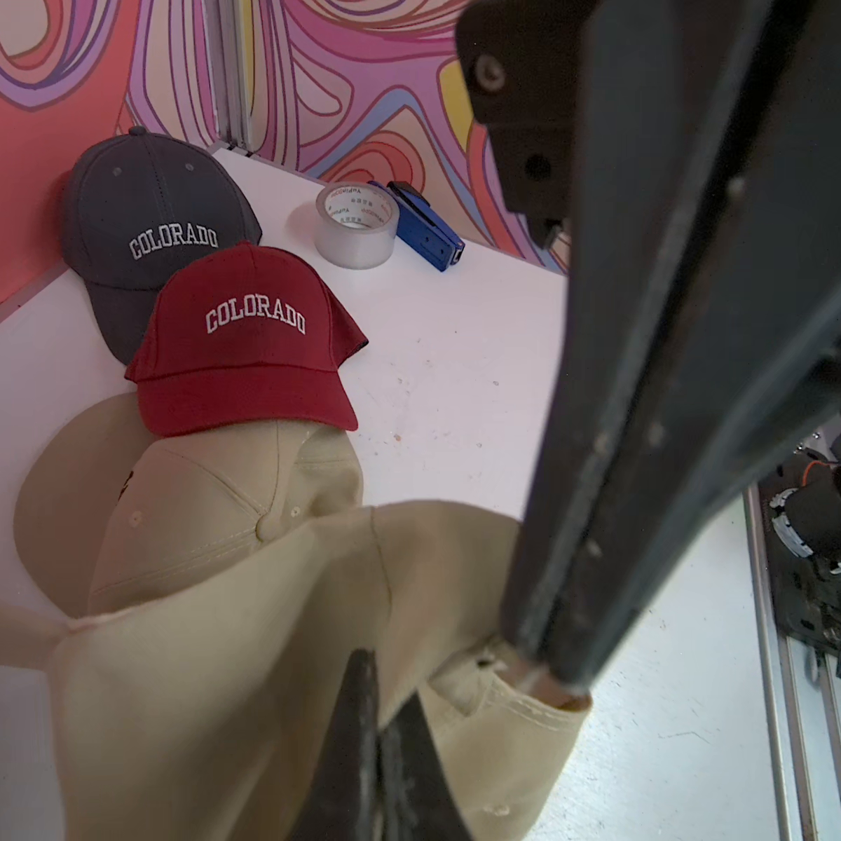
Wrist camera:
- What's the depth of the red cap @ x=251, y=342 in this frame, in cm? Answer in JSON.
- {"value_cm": 36.0}
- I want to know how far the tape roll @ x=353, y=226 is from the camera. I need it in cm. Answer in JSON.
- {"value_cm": 56.8}
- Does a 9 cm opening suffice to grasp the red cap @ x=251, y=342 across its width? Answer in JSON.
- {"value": false}
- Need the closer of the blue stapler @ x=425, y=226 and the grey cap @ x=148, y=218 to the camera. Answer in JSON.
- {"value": "grey cap"}
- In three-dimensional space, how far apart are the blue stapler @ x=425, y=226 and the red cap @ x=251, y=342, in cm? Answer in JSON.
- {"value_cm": 30.9}
